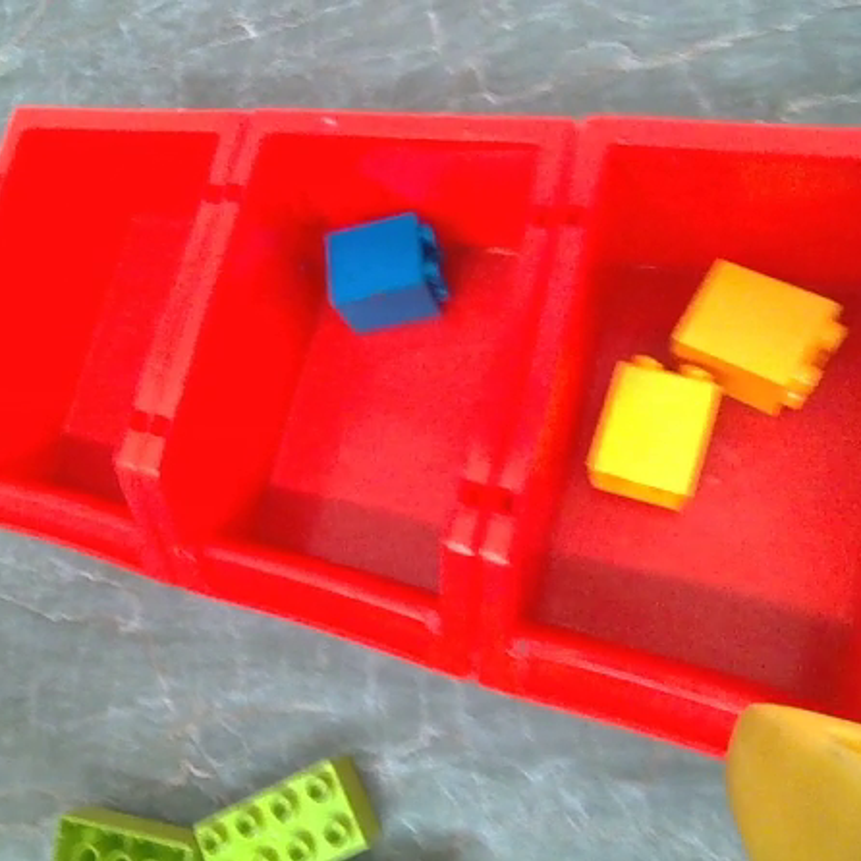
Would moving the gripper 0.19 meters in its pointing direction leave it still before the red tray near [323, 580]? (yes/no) no
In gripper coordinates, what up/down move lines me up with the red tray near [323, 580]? down: 0.081 meters
